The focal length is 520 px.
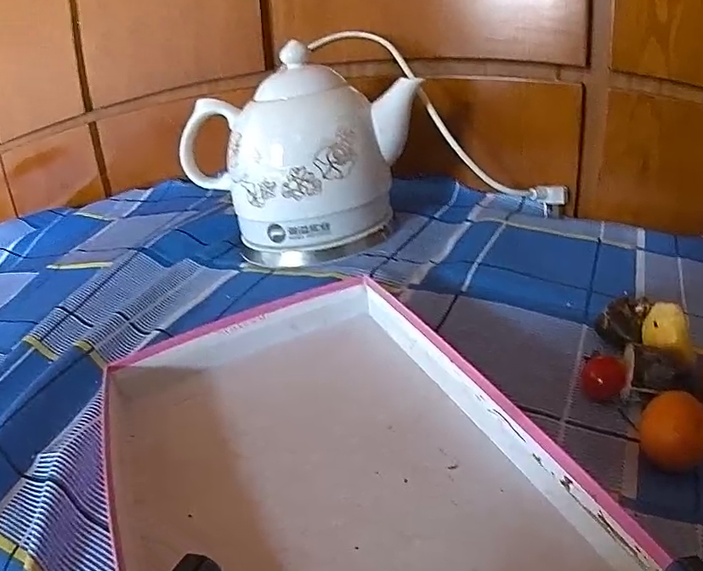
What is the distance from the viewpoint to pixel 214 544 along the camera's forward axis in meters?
0.21

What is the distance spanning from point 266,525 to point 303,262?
27.8cm

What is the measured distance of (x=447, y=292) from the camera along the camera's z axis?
38.6 centimetres

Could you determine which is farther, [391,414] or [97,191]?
[97,191]

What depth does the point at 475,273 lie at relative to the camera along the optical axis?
40.6cm

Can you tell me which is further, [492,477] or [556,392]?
[556,392]

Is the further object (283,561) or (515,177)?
(515,177)

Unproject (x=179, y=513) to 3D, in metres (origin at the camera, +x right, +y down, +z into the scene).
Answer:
(-0.088, 0.106, 0.229)

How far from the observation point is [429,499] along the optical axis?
218 millimetres

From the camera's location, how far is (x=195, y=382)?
0.32 metres

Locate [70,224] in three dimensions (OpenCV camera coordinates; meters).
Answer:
(-0.440, -0.117, 0.737)

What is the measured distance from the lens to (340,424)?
0.889 ft

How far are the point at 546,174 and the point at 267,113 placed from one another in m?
0.30

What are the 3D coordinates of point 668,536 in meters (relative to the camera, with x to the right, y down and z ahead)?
(0.140, 0.107, 0.181)

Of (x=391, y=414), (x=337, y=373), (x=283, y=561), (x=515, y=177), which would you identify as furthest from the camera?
(x=515, y=177)

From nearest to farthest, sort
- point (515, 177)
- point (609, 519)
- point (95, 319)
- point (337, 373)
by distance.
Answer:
point (609, 519) < point (337, 373) < point (95, 319) < point (515, 177)

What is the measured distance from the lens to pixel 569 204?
53.9 cm

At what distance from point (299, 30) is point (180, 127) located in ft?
0.81

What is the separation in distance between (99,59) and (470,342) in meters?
0.76

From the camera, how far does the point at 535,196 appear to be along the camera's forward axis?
0.51 meters

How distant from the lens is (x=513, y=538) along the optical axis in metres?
0.19

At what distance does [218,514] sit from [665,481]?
22.1cm

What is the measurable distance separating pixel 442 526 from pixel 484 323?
169mm
